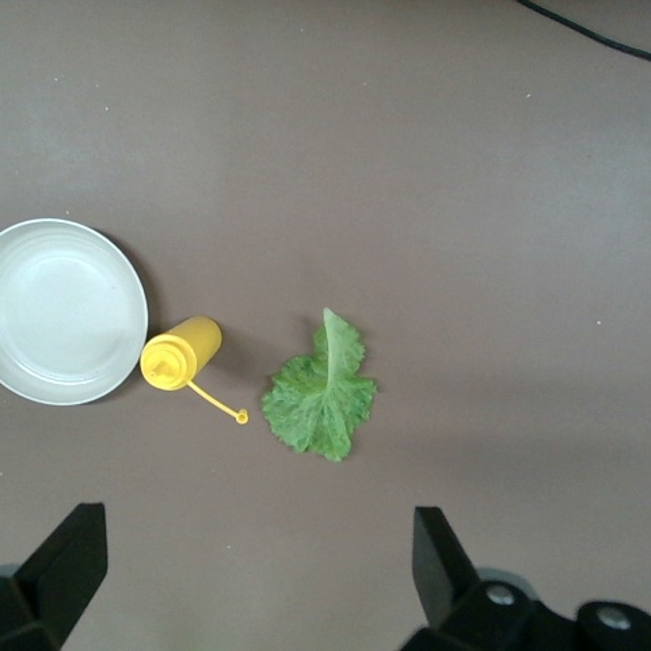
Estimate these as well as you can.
The yellow squeeze bottle at 176,353 would fall on which page of a book spread, right or left, if the image is printed mirrored?
[A] left [B] right
[B] right
Would the left-right distance between the yellow squeeze bottle at 176,353 and the green lettuce leaf start shrinking if the yellow squeeze bottle at 176,353 rolled toward the left of the picture?
[A] no [B] yes
[A] no
